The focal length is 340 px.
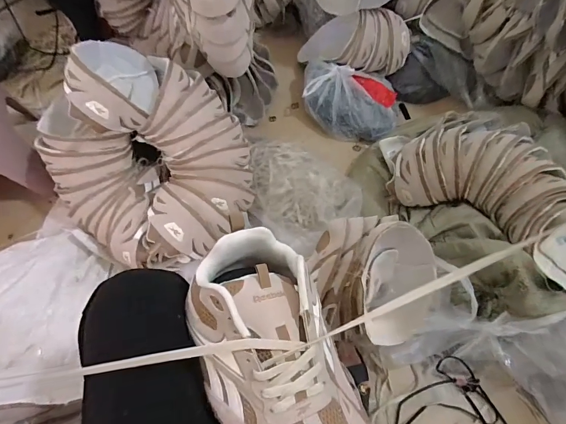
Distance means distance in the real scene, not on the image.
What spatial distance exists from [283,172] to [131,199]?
0.317m

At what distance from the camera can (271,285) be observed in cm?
33.2

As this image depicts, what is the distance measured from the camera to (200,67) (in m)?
0.804

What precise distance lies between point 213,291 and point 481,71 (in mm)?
942

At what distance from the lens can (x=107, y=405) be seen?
301 millimetres

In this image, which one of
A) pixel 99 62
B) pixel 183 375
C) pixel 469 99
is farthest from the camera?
pixel 469 99

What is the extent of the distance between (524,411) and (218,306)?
676 mm

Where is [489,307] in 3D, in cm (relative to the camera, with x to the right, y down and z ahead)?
(38.8, 17.8, 61.0)

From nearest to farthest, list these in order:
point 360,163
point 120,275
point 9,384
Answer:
1. point 120,275
2. point 9,384
3. point 360,163

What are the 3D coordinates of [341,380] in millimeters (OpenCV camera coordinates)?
(59, 167, 335)

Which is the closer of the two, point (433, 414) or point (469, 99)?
point (433, 414)

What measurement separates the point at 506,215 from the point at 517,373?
0.292 m

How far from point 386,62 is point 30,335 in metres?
0.976

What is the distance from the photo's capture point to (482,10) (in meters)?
0.840

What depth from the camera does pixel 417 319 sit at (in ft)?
1.939

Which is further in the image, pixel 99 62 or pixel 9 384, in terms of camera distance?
pixel 99 62

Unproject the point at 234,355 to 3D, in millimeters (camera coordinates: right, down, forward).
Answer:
(-41, 122, 294)

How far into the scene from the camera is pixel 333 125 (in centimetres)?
89.9

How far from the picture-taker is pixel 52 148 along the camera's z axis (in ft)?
2.224

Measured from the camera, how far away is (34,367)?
59.9 cm

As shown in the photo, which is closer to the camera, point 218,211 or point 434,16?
point 218,211

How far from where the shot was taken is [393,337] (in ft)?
1.841

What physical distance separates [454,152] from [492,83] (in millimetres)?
388
